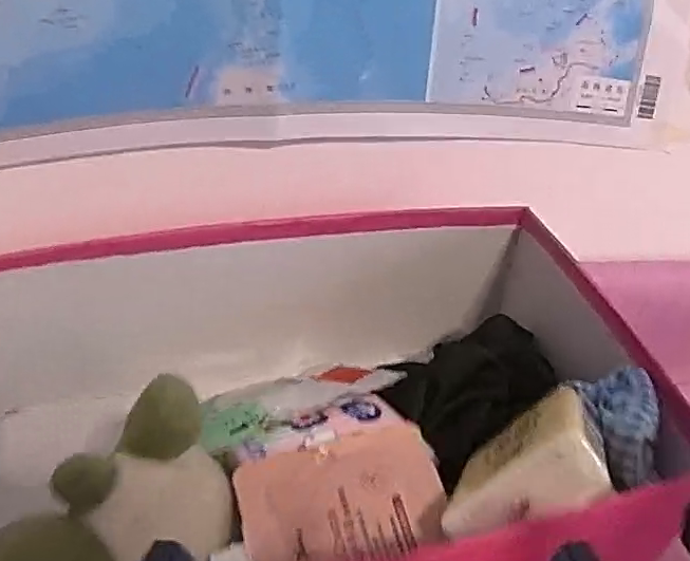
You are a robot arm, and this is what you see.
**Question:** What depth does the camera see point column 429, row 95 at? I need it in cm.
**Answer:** 32.2 cm

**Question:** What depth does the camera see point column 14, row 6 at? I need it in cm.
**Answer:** 24.6 cm

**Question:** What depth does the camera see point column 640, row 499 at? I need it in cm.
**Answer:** 18.3 cm

